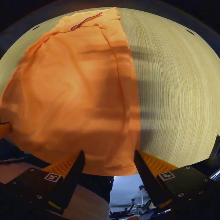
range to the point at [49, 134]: 14.6 cm.
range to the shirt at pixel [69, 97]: 14.9 cm.
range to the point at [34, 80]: 15.1 cm.
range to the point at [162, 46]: 15.3 cm.
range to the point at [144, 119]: 15.5 cm.
